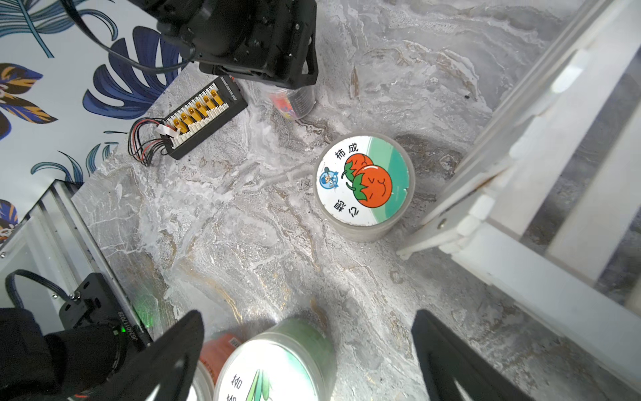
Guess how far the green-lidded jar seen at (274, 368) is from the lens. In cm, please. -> Measured from the camera, the green-lidded jar seen at (274, 368) is 16.2cm away.
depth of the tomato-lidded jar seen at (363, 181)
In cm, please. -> The tomato-lidded jar seen at (363, 181) appears at a camera distance of 19.0cm.
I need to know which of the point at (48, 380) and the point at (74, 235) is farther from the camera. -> Of the point at (48, 380) and the point at (74, 235), the camera is farther from the point at (74, 235).
